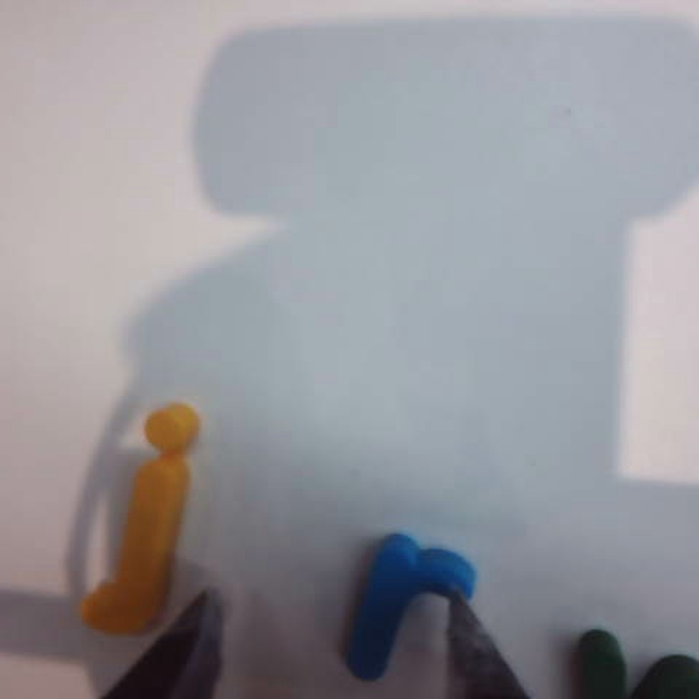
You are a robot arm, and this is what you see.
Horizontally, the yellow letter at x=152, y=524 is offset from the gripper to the left.
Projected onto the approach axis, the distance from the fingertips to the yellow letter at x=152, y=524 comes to 0.015 metres.
